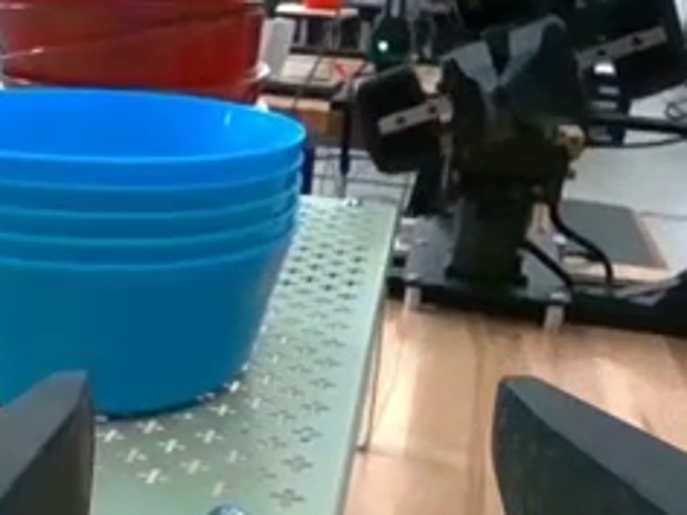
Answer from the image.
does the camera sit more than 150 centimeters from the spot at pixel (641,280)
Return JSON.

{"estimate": false}

